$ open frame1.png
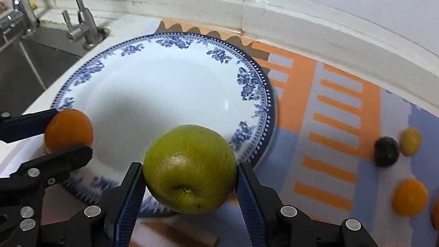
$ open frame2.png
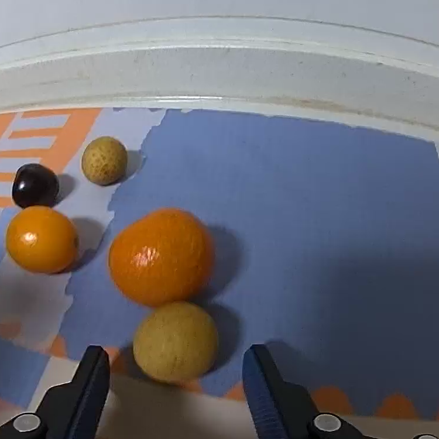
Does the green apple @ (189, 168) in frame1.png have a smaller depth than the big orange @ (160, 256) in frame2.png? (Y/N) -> Y
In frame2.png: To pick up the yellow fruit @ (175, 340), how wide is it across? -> 2.9 cm
